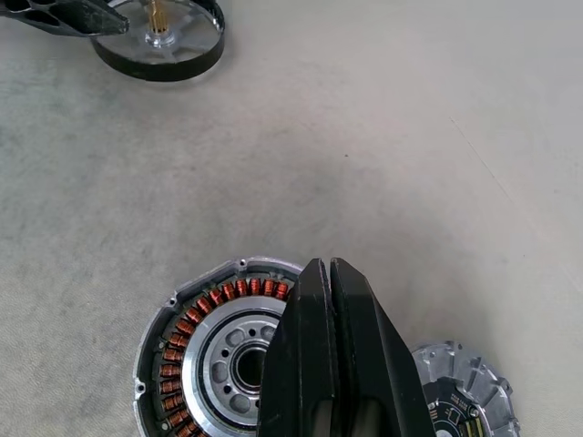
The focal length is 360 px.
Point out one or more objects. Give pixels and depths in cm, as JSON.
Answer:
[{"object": "lid", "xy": [465, 396], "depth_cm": 17.3}, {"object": "motor housing", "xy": [214, 355], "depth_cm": 14.8}, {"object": "spoked rotor", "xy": [164, 42], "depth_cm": 23.0}]

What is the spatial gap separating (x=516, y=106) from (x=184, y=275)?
26.8 centimetres

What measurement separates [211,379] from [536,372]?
6.67 inches

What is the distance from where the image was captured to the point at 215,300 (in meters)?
0.159

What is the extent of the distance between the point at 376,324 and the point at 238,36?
0.797ft

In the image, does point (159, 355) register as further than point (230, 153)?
No

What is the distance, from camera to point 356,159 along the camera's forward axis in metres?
0.232

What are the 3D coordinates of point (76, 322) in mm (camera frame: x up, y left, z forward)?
(-50, 99, 168)

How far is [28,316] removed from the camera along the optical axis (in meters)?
0.166

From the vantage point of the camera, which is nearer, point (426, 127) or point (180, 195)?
point (180, 195)

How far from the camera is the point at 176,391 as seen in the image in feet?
0.474

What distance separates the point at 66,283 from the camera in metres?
0.175

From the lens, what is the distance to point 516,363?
19.1 centimetres

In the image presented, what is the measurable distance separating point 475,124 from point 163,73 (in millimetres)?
216

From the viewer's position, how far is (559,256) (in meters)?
0.220

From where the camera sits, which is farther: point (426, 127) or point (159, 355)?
point (426, 127)

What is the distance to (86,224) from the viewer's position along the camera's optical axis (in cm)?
18.8

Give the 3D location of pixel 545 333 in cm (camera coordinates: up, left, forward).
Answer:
(-6.6, -14.3, 19.9)
